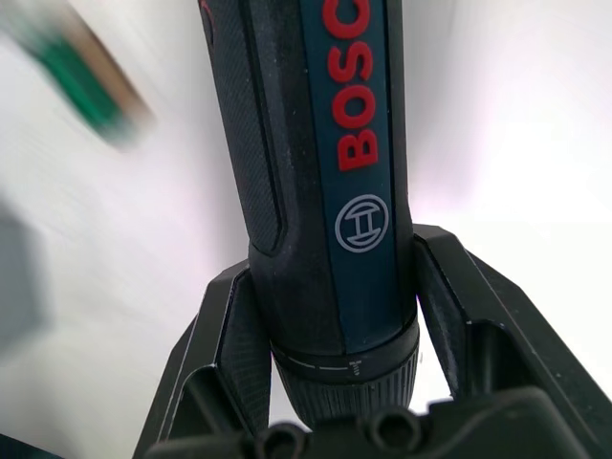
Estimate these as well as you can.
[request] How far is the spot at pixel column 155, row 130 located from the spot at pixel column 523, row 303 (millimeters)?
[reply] 125 millimeters
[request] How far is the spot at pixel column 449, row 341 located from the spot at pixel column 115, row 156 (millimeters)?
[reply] 135 millimeters
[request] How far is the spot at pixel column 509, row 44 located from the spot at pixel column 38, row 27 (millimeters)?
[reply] 147 millimeters
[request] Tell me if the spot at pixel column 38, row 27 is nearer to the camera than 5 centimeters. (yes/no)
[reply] no
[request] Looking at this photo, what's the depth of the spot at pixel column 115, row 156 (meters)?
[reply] 0.144 meters
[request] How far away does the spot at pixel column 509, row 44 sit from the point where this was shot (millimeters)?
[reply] 101 millimeters
